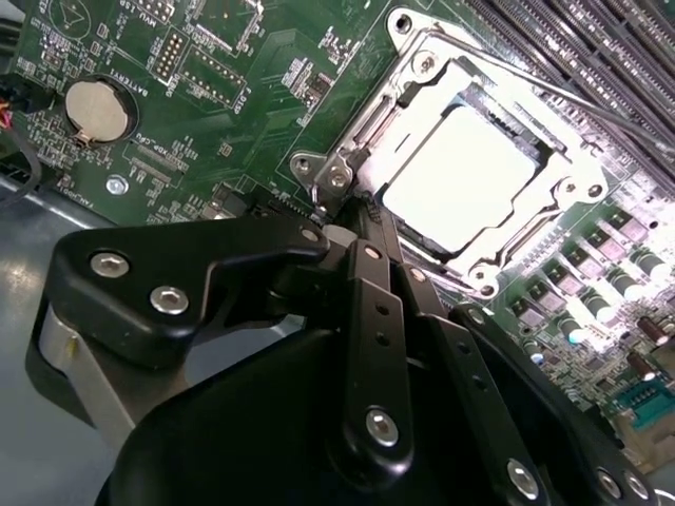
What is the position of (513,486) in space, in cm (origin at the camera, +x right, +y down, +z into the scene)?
(2.7, 3.6, 6.4)

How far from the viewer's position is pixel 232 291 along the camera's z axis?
0.316 feet

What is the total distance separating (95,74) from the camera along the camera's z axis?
5.42 inches

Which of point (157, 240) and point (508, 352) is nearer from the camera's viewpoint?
point (157, 240)

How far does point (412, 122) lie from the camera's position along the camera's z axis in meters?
0.14

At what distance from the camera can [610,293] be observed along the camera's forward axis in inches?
7.15

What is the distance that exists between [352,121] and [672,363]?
18.5cm

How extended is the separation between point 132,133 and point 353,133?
79 mm

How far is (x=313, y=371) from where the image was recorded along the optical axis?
0.262 ft

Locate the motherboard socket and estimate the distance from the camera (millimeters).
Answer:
(575, 189), 153 millimeters

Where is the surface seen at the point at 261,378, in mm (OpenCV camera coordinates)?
(-13, 23, 74)

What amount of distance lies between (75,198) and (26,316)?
59 mm

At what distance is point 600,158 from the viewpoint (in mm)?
152

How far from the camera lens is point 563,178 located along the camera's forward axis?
15.1 centimetres

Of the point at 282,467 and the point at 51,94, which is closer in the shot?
the point at 282,467

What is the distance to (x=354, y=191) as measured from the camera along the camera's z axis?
15.3 cm

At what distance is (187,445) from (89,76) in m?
0.13

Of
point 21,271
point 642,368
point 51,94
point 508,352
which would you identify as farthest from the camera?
point 642,368
